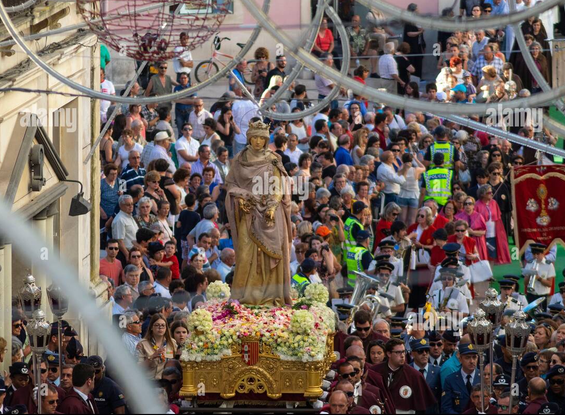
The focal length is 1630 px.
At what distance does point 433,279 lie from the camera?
20594 millimetres

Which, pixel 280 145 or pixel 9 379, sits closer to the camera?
pixel 9 379

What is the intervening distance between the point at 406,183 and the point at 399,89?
16.8 ft

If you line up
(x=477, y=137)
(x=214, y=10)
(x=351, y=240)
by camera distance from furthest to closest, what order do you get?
1. (x=477, y=137)
2. (x=351, y=240)
3. (x=214, y=10)

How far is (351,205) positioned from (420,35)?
29.2ft

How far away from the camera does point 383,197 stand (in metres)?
23.6

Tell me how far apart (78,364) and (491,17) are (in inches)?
251

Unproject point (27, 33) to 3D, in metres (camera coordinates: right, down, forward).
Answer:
(-3.29, -2.25, 21.03)

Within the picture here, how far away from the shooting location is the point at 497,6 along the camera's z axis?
2957cm

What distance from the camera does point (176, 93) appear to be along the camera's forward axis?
13.6m

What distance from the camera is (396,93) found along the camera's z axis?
2841cm

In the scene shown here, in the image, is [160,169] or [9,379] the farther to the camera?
[160,169]

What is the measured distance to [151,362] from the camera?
16917mm

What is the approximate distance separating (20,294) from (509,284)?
654cm

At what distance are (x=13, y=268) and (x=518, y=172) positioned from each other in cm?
709

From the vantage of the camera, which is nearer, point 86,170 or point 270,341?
point 270,341

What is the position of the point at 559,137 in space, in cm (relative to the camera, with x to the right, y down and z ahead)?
(467, -119, 2746)

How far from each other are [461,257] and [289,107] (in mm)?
5568

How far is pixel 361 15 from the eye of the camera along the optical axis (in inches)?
1242

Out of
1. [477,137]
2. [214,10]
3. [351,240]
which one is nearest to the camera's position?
[214,10]

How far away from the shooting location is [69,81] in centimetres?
1323

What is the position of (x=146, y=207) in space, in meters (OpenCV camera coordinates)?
(-1.78, 0.00, 21.39)

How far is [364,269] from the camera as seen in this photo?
2108 centimetres
